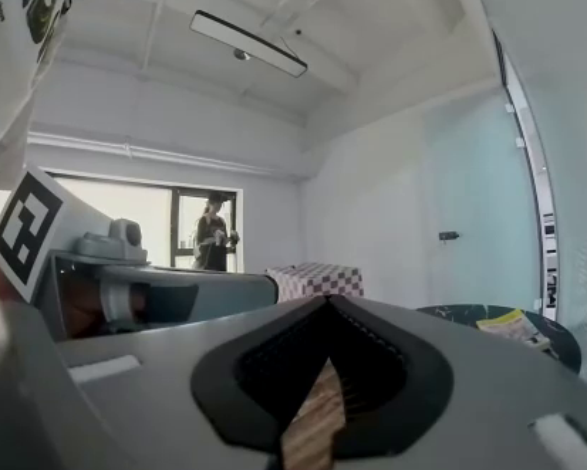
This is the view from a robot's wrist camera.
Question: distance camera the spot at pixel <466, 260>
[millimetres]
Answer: 1599 millimetres

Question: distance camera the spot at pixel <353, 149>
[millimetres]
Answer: 2726 millimetres

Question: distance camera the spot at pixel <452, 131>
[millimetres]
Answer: 1578 millimetres

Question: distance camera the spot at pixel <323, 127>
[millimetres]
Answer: 3239 millimetres

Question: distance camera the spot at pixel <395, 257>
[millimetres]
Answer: 2259 millimetres

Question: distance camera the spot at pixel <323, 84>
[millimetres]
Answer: 2793 millimetres

